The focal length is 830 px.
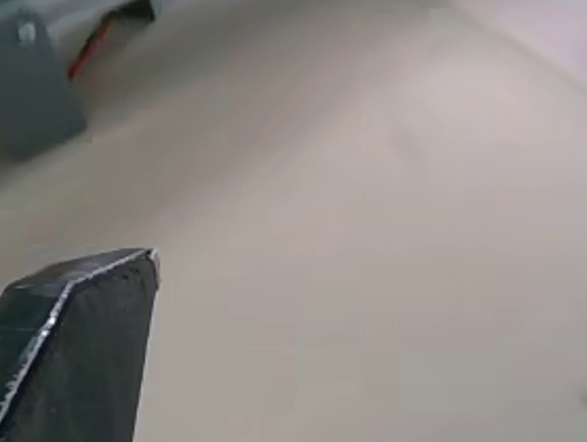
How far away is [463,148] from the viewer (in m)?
0.348

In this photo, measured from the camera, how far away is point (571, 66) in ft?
1.239

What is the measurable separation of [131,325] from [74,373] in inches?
0.83

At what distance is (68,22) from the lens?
371mm

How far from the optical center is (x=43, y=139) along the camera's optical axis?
386 mm

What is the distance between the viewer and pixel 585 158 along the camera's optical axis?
0.330 meters

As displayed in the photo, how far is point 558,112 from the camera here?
13.94 inches

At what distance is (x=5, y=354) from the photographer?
2.69 inches

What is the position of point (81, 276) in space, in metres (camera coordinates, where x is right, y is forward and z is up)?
(-0.020, 0.081, -0.005)

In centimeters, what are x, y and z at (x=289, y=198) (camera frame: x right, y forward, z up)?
(-0.1, 34.1, 0.9)

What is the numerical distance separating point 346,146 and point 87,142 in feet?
0.398

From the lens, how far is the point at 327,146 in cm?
36.4

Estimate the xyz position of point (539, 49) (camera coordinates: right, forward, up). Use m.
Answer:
(0.118, 0.392, 0.082)

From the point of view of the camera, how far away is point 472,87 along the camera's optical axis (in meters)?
0.378
